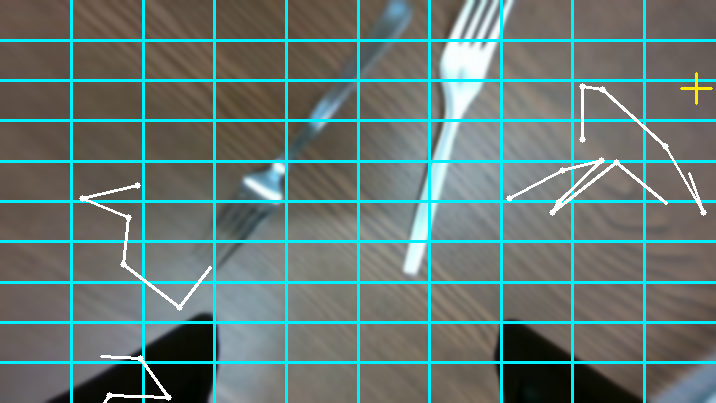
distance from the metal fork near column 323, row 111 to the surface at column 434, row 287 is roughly 13.2 cm
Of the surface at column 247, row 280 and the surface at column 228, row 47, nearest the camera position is the surface at column 228, row 47.
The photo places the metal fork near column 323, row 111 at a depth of 20.6 cm.
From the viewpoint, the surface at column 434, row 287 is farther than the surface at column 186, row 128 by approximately 3.3 cm.
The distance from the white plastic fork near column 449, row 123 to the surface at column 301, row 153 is 8.7 cm.
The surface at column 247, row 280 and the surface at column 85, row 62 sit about 15.1 cm from each other.
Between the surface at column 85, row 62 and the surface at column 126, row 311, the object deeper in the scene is the surface at column 126, row 311.
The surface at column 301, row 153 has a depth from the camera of 21.2 cm.
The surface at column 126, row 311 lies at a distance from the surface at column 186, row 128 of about 12.8 cm.
